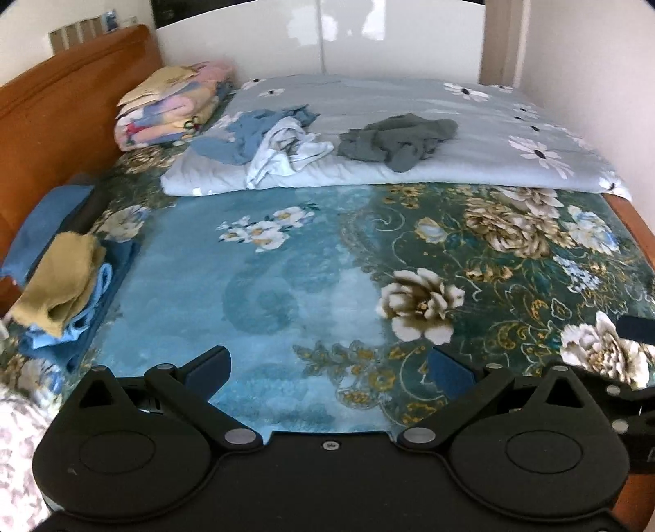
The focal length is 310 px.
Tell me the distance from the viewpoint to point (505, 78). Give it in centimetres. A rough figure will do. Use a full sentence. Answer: From the viewpoint of this photo, point (505, 78) is 260 cm away.
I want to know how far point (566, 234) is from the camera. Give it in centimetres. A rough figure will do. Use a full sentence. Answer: The camera is separated from point (566, 234) by 61 cm.
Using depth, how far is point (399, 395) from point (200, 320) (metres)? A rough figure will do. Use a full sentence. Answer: From point (399, 395) to point (200, 320) it is 0.37 m.
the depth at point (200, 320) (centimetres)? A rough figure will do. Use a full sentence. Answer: Looking through the camera, point (200, 320) is about 52 cm away.
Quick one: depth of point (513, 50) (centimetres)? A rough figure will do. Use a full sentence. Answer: The camera is separated from point (513, 50) by 226 cm.
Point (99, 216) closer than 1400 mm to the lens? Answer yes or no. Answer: yes
